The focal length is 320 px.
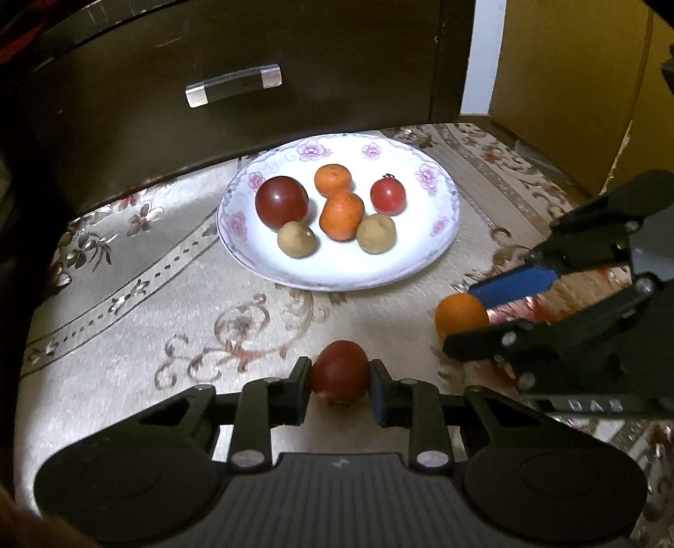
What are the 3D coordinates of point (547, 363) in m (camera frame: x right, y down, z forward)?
(0.076, 0.026, 0.095)

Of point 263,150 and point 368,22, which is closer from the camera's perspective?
point 368,22

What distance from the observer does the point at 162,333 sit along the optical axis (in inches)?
7.60

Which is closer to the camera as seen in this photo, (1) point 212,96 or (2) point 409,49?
(1) point 212,96

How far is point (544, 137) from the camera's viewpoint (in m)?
0.617

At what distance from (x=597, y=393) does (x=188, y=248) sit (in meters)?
0.276

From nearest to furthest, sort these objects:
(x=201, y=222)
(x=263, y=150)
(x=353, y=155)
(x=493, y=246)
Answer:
(x=493, y=246)
(x=201, y=222)
(x=353, y=155)
(x=263, y=150)

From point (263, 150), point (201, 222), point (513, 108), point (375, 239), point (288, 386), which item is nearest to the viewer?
point (288, 386)

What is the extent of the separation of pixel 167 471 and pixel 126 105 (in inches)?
12.53

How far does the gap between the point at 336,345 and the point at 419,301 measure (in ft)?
0.250

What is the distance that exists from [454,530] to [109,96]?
361 millimetres

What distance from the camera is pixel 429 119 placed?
33.9 centimetres

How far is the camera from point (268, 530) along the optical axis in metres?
0.038

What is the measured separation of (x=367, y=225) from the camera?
8.07 inches

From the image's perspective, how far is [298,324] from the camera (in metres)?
0.197

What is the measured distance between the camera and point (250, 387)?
101 mm

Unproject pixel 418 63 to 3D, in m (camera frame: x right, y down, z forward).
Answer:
(0.089, -0.255, 0.275)

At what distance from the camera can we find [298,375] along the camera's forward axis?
0.407ft

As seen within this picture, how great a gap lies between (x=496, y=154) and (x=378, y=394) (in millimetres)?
333

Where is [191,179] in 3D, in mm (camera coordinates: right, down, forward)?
(-156, -119, 291)

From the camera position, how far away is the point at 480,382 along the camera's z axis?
0.168m

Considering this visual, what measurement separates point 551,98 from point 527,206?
601mm

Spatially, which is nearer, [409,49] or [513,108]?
[409,49]
